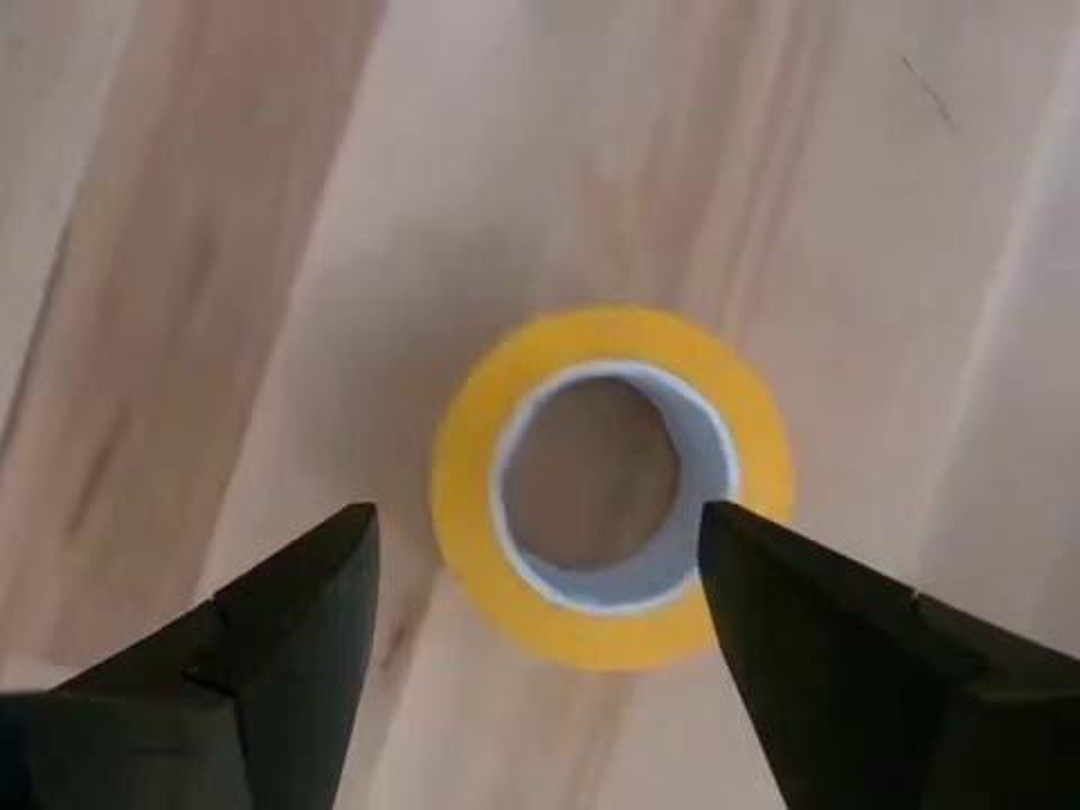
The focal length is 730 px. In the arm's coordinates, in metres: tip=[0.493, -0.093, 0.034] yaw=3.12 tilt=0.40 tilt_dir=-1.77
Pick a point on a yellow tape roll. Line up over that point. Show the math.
Yellow tape roll: pixel (615, 617)
Going straight down, the gripper lands at: (519, 509)
Gap right in the image ≈ 0.012 m
Gap up in the image ≈ -0.015 m
Image right, in the arm's axes = (cos(yaw), sin(yaw)) = (cos(3.12), sin(3.12)) = (-1.000, 0.022)
Image up, in the arm's axes = (-sin(yaw), cos(yaw)) = (-0.022, -1.000)
Move = gap right × image right + gap up × image up = 0.012 × (-1.000, 0.022) + (-0.015) × (-0.022, -1.000) = (-0.012, 0.015) m
Goal = tip + move = (0.493, -0.093) + (-0.012, 0.015) = (0.481, -0.078) m
Distance to move = √((-0.012)² + 0.015²) = 0.019 m
Lined up before the move (within 0.02 m)? 0.019 < 0.02, so yes
